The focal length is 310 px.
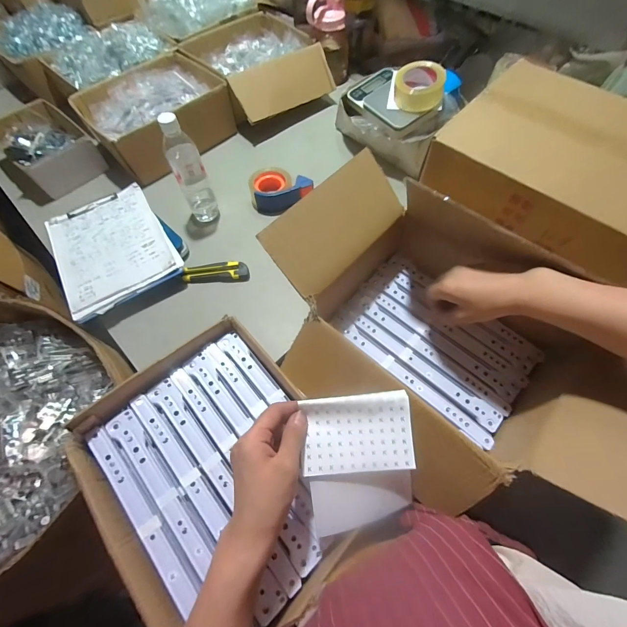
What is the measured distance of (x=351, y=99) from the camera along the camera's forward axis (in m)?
0.801

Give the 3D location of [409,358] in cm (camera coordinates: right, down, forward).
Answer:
(15.5, 7.3, 50.4)

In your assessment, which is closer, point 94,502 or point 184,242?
point 94,502

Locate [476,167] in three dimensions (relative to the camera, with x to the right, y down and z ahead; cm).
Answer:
(20.8, -18.7, 39.7)

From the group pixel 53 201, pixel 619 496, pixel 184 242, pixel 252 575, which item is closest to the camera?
pixel 252 575

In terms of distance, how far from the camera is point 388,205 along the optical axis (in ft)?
1.614

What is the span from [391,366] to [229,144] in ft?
2.494

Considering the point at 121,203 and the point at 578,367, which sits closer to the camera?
the point at 578,367

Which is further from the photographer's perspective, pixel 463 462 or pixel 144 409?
pixel 144 409

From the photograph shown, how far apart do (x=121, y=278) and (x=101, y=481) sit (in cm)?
39.5

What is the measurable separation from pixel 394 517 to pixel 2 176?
1.214 m

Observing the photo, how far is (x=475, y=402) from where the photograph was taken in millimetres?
471

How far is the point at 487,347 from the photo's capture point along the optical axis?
1.688ft

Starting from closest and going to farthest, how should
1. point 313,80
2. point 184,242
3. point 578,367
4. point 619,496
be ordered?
point 619,496
point 578,367
point 184,242
point 313,80

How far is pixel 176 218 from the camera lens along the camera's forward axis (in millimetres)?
735

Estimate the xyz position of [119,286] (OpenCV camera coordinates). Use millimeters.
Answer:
(-384, -53, 615)

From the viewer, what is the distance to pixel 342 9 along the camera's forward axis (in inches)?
34.34

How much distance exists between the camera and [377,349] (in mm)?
509

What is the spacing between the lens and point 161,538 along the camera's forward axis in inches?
13.89

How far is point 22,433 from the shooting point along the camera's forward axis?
0.487m

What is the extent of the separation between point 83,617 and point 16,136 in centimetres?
121.0

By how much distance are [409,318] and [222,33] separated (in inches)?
42.88

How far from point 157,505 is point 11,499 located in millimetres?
295
